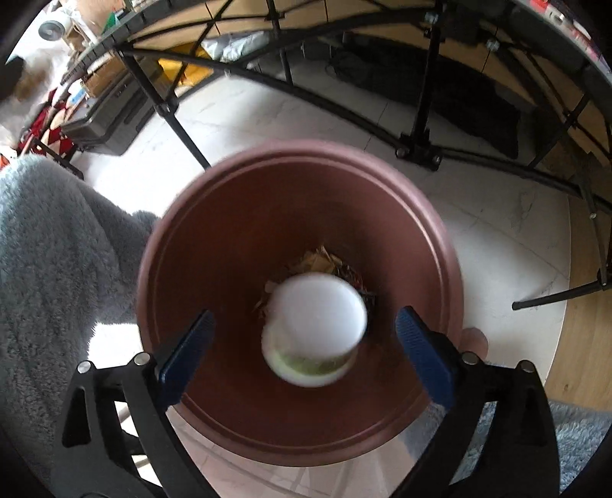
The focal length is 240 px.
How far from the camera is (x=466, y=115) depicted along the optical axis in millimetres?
506

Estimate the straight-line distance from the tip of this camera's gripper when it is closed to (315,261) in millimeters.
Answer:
238

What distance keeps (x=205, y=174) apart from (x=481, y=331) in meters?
0.60

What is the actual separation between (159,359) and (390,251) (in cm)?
22.0

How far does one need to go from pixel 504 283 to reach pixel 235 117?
3.018 feet

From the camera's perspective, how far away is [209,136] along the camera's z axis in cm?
66.1

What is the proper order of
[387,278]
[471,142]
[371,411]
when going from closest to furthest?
[371,411] → [387,278] → [471,142]

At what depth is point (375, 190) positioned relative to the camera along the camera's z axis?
18.6 centimetres

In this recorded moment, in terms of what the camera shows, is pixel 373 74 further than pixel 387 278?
Yes

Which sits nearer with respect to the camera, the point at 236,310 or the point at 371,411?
the point at 371,411

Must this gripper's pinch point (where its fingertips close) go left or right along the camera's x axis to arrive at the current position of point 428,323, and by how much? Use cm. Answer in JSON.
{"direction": "right", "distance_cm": 9.5}

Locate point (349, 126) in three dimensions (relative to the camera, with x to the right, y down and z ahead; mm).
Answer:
(121, -335, 596)

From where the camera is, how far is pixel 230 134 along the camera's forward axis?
0.65 meters

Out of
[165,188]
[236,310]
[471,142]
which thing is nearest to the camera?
[236,310]

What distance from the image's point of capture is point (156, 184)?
25.43 inches

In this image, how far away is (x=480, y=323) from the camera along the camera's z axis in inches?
16.35

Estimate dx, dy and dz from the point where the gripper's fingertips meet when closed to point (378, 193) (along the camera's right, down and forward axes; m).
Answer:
(0.058, -0.080, 0.057)

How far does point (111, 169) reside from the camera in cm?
73.3

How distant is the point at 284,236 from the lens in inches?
13.26

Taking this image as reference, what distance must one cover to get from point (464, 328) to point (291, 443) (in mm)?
468

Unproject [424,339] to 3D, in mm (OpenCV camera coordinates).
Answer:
(48, 39, 83)

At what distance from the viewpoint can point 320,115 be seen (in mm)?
621

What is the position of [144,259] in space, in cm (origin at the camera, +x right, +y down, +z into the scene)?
(-14.3, 1.3, 17.1)

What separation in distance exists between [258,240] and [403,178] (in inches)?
8.12

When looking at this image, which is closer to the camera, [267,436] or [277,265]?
[267,436]

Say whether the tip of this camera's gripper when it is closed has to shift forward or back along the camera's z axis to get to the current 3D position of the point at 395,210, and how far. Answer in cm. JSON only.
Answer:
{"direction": "forward", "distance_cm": 5.4}

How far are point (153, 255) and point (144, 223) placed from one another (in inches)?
5.70
